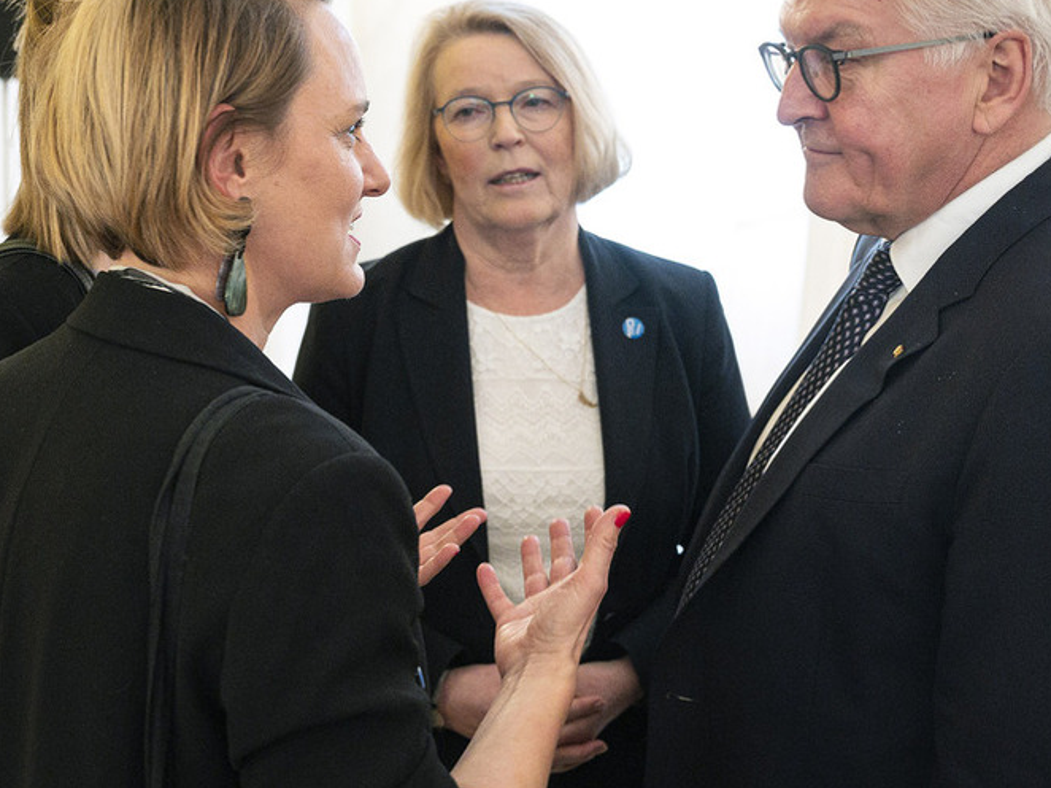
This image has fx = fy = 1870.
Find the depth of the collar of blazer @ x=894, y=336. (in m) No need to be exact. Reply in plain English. In this image, the depth of the collar of blazer @ x=894, y=336 is roughly 1.3 m.
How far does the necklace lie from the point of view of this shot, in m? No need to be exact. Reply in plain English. Relative to the camera, the necklace sits at a depth of 1.7 m.
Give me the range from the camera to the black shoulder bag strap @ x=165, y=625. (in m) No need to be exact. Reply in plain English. The range from the camera to the black shoulder bag strap @ x=165, y=625 is 1.0 m.
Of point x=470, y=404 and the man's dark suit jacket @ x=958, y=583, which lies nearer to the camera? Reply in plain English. Of point x=470, y=404 and the man's dark suit jacket @ x=958, y=583, the camera is closer to the man's dark suit jacket @ x=958, y=583.
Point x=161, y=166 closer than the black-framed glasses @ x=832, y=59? Yes
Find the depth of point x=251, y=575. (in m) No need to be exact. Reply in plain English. The depth of point x=251, y=575 is 1.0 m.
